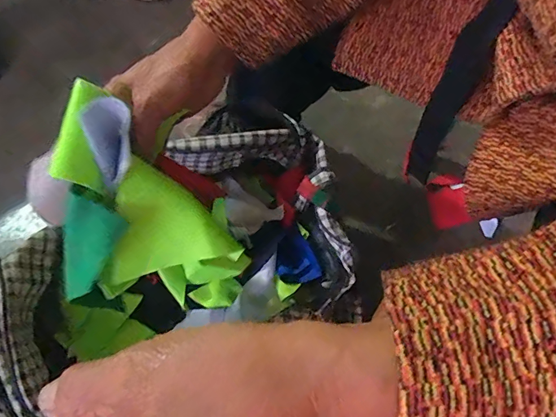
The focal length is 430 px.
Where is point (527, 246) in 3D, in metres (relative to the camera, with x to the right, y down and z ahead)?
(0.106, 0.016, 0.177)

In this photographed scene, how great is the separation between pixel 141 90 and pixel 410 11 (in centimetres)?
26.0

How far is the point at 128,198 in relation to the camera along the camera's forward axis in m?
0.324

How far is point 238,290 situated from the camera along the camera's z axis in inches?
23.67

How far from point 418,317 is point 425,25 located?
1.125ft

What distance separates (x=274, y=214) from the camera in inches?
24.95

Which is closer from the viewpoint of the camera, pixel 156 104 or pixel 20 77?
pixel 156 104

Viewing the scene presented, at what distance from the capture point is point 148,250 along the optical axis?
0.344 metres

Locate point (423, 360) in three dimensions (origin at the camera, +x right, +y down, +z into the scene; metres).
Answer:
(0.049, 0.051, 0.143)

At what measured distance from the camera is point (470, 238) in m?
0.733

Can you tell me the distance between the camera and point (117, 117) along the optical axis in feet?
1.000

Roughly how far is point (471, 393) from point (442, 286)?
4.3 cm

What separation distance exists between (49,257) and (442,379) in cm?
50.3

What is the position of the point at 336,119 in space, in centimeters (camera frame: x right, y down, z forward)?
(11.6, -17.6, 83.7)

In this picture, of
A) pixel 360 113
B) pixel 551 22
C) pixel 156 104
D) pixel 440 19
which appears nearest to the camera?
pixel 551 22

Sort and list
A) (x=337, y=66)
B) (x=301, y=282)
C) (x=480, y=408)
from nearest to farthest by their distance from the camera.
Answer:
(x=480, y=408)
(x=337, y=66)
(x=301, y=282)

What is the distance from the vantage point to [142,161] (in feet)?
1.049

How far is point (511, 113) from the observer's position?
34.8 cm

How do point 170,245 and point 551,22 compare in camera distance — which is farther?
point 170,245

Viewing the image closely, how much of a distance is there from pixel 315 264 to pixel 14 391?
1.235ft

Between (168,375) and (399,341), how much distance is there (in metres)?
0.080

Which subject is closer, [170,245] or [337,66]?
[170,245]

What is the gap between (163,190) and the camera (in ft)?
1.096
